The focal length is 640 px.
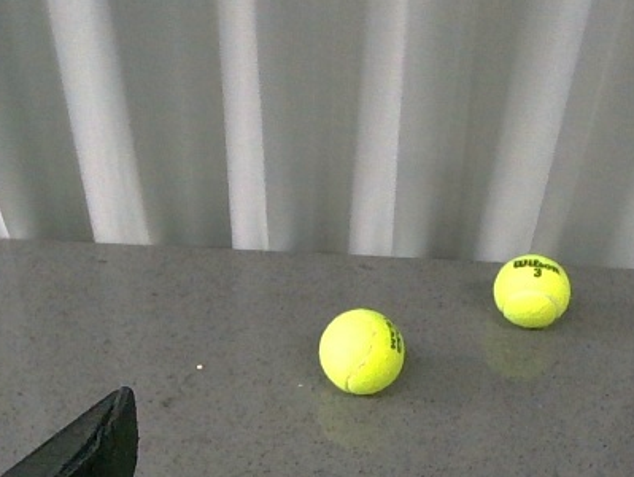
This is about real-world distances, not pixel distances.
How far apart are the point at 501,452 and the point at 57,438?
428 mm

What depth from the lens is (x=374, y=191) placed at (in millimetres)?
678

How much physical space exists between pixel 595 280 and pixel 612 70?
0.221 meters

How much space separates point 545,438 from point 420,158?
0.308m

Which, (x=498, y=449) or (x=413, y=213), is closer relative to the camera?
(x=498, y=449)

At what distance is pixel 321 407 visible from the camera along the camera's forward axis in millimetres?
488

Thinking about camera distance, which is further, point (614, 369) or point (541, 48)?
point (541, 48)

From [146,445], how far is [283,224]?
316 millimetres

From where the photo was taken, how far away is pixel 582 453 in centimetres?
45.5

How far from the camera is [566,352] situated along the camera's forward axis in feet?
1.864

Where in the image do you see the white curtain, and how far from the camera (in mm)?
(304, 51), 623 mm

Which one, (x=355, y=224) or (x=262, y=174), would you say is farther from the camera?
(x=355, y=224)

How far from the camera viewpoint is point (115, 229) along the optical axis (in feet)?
2.329

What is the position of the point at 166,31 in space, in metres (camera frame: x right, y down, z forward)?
(-0.146, -0.199, 0.630)

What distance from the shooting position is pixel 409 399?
50.1 centimetres

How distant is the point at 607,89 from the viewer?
2.074 feet

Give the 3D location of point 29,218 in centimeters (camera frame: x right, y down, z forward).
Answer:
(-32.2, -2.2, 71.9)

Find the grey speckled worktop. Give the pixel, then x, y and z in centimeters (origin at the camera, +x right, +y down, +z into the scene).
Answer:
[18,323], at (-26.9, 7.7, 57.1)

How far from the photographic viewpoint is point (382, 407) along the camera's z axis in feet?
1.608

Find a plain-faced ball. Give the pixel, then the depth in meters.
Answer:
(364, 350), 0.476 meters
